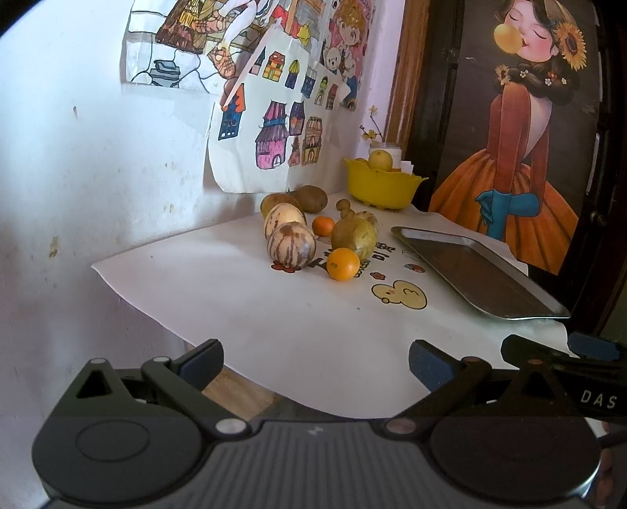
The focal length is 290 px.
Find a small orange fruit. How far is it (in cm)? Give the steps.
Location: (343, 262)
Edges: (330, 276), (354, 252)
Span in the image = √((354 − 330)² + (276 − 252)²) = 34 px
Real span ≈ 3.4 cm
Depth = focal length × real span / span in the image = 290 × 3.4 / 34 = 29.0 cm
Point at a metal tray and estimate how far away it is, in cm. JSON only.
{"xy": [490, 283], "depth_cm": 37.3}
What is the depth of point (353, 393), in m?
0.166
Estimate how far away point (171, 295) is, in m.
0.218
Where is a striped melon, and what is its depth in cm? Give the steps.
Location: (292, 241)
Edges: (271, 233), (314, 256)
Span in the image = √((314 − 271)² + (256 − 233)²) = 49 px
Real span ≈ 5.0 cm
Depth = focal length × real span / span in the image = 290 × 5.0 / 49 = 29.6 cm
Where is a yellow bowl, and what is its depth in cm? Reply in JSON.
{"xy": [384, 190], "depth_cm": 64.2}
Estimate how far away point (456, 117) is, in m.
0.822
